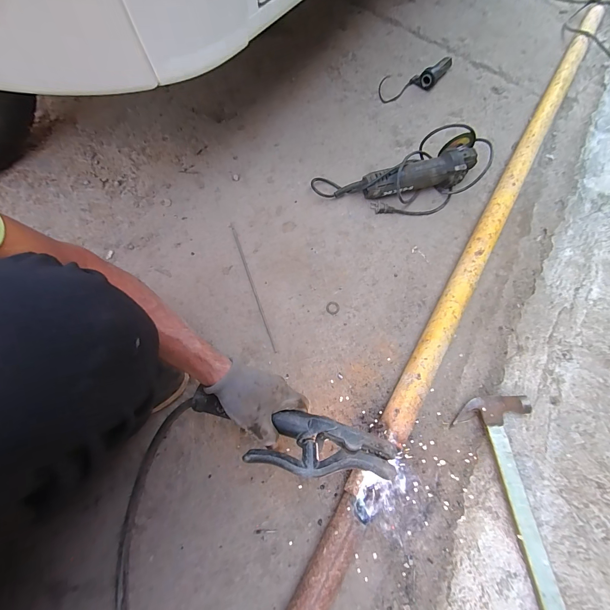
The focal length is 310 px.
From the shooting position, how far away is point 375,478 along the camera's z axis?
1.451 feet

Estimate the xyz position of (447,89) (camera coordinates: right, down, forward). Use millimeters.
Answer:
(418, -635, 904)

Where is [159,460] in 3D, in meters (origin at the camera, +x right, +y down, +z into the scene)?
(-0.228, 0.244, 0.480)

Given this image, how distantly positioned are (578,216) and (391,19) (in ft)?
2.83

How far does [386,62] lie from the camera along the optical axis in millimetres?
927

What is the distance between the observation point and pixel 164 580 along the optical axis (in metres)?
0.43

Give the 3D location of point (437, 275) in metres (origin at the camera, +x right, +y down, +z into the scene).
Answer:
(0.280, -0.062, 0.648)

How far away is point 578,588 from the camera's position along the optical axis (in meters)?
0.40

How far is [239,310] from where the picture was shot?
22.99 inches

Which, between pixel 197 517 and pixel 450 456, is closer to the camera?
pixel 197 517

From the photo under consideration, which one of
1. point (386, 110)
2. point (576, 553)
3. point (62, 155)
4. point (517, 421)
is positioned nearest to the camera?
point (576, 553)

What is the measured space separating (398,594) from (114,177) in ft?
3.07

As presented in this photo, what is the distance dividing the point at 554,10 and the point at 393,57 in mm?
747

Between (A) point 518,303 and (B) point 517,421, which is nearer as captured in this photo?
(B) point 517,421

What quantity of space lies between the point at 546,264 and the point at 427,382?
41.9cm

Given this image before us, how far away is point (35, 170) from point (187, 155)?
33.4 centimetres

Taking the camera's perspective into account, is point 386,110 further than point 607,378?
Yes

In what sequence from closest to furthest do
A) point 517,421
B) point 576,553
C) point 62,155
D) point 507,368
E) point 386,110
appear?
1. point 576,553
2. point 517,421
3. point 507,368
4. point 62,155
5. point 386,110

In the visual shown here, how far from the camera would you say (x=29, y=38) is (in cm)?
37.7

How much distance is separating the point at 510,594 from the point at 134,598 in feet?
1.66

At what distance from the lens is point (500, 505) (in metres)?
0.46

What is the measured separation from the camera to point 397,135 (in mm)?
810

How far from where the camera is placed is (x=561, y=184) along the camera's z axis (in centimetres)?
77.4
